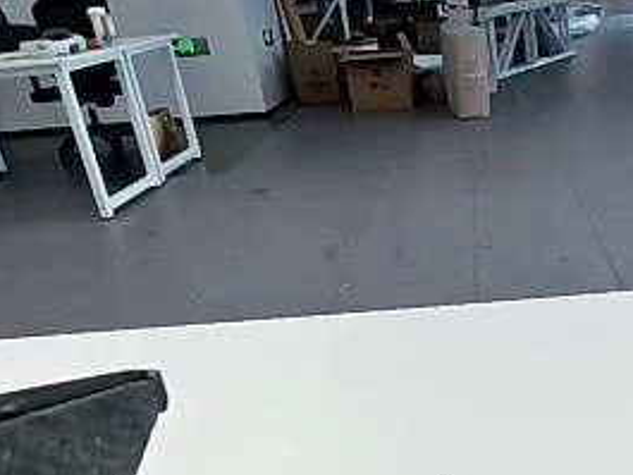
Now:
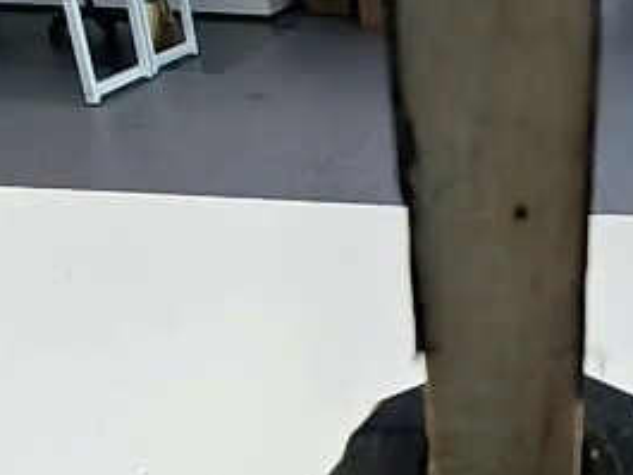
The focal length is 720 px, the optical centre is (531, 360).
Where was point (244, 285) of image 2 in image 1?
[269, 407]
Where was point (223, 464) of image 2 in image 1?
out of view
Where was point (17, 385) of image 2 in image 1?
out of view
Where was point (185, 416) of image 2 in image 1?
out of view
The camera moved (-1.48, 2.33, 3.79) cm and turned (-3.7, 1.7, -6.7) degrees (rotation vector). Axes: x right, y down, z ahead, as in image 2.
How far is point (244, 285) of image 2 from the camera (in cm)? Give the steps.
Same point in image 1: (269, 407)
Lens distortion: small
Corrected for the turn = (269, 407) rotated by (3.7, -1.7, 6.7) degrees = (244, 328)
Shift in y = 328 - 285 = 43 px
Pixels from centre = 328 - 360 = -32 px
Depth = (focal length × move down - pixels from centre × move ahead) / shift = (720 × 2.33 - (-32) × 3.79) / 43 = (1677.6 - (-121.28)) / 43 = 1798.88 / 43 = 41.8 cm
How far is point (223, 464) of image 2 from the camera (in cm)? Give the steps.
Same point in image 1: out of view, so can't triangulate
Depth by eye ≈ 29.0 cm
